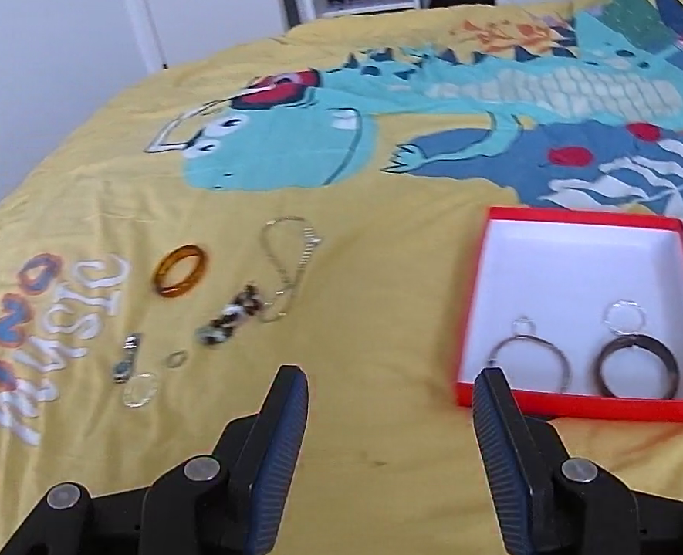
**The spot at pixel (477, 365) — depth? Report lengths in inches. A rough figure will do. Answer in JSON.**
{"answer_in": 15}

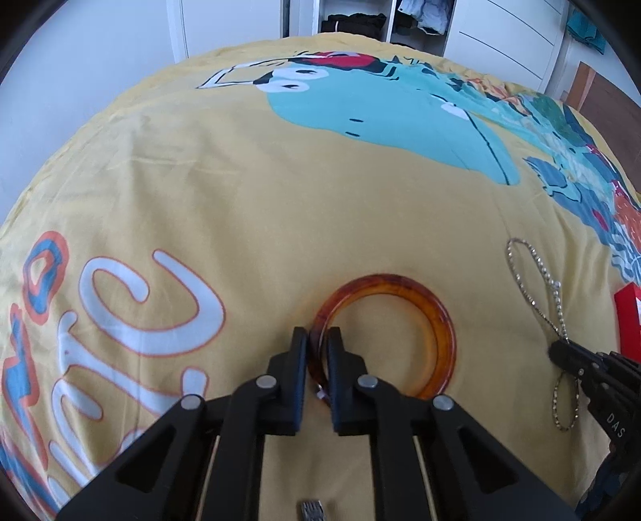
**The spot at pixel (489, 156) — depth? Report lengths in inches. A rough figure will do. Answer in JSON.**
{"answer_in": 8}

